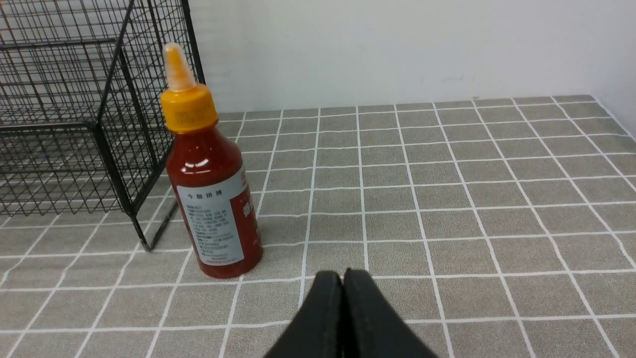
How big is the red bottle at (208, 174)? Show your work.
Real size: about 17.5 cm
Endpoints: (165, 45), (241, 274)
Size in the image = sqrt((241 - 165)^2 + (274 - 45)^2) = 241 px
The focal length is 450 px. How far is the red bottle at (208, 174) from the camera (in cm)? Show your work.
Depth = focal length * real size / size in the image = 450 * 17.5 / 241 = 32.7 cm
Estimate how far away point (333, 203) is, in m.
0.423
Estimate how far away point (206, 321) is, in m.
0.320
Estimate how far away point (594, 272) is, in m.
0.330
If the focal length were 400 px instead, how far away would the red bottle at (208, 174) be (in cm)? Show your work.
Depth = focal length * real size / size in the image = 400 * 17.5 / 241 = 29.0 cm
